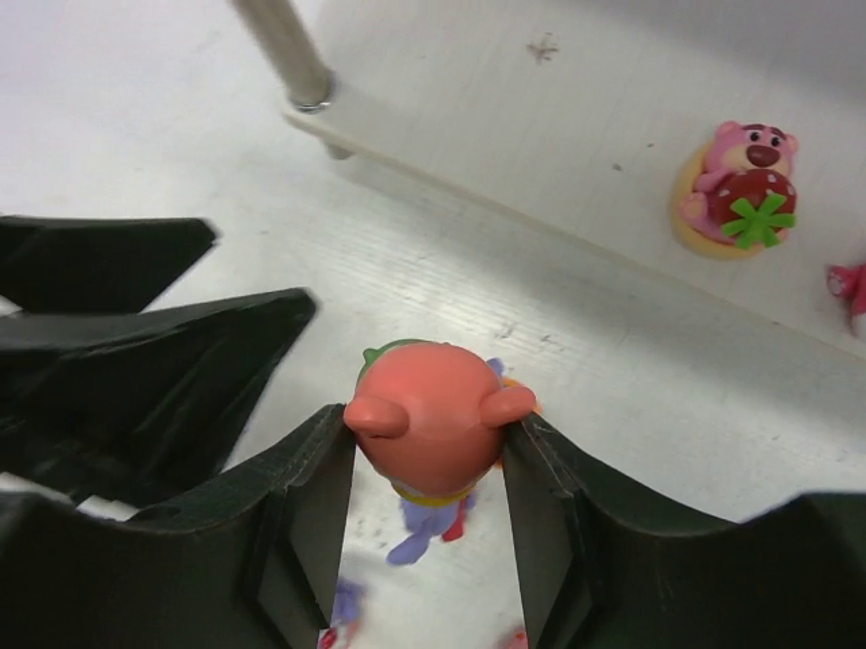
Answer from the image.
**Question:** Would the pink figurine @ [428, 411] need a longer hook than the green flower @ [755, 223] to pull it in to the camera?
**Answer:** no

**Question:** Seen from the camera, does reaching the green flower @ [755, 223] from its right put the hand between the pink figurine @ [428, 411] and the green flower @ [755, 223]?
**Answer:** no

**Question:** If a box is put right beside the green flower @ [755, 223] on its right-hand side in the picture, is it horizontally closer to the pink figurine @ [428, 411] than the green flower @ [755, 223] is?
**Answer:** no

